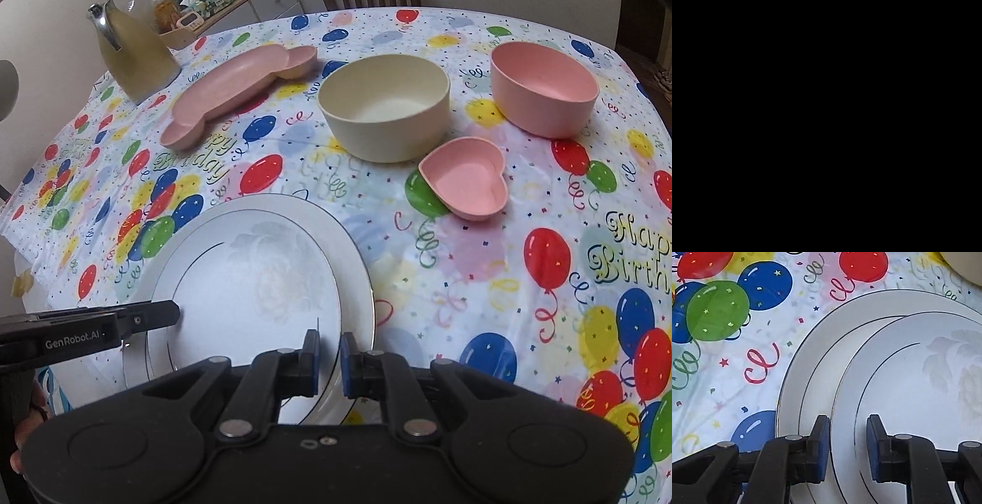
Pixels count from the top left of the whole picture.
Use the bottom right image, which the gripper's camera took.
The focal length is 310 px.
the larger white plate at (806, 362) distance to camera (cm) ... 17.2
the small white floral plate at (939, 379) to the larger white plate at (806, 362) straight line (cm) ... 8.4
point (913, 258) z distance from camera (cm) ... 26.8
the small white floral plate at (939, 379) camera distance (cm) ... 18.8
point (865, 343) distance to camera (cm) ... 18.2
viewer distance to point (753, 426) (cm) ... 18.1
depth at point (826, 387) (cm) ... 17.0
